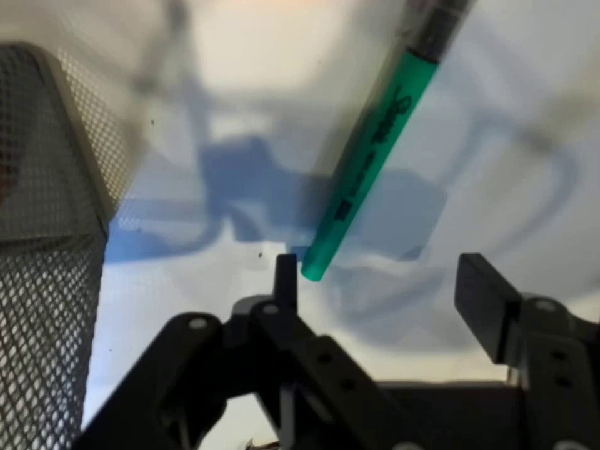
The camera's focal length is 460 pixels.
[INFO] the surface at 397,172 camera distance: 0.16m
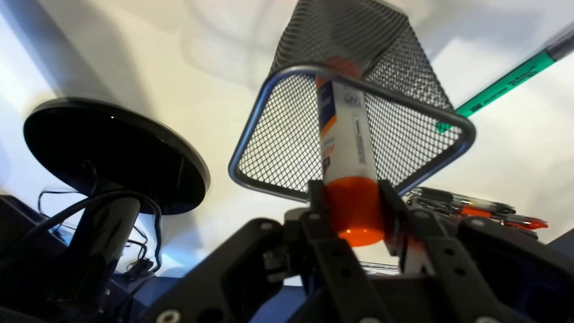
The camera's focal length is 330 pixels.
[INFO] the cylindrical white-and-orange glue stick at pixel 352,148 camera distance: 0.16m
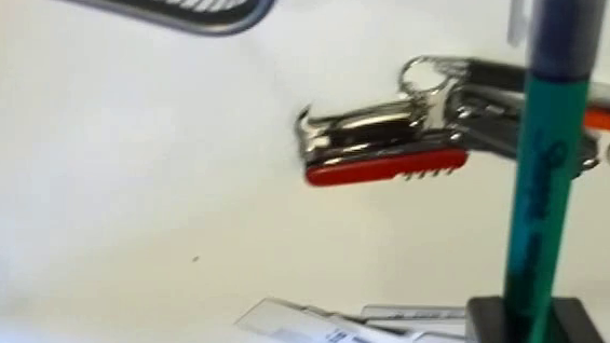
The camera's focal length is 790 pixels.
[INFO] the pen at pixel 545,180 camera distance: 0.14m
